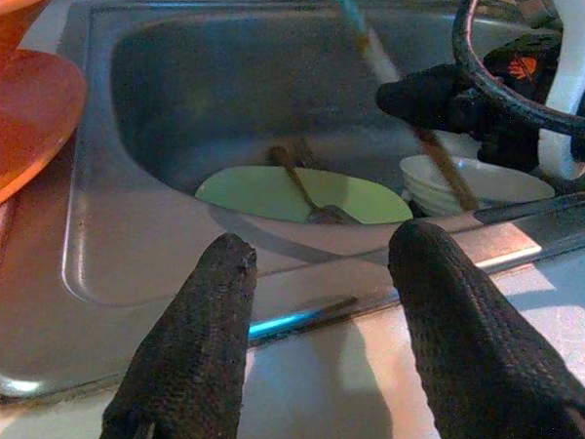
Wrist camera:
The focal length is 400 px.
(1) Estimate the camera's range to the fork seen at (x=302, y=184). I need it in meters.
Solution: 0.458 m
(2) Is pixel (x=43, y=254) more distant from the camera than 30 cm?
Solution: no
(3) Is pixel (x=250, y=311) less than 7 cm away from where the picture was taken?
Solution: no
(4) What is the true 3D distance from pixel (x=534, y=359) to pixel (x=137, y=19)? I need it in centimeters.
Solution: 41.1 cm
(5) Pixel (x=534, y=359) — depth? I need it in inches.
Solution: 2.3 in
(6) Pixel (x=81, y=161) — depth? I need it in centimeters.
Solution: 17.6 cm
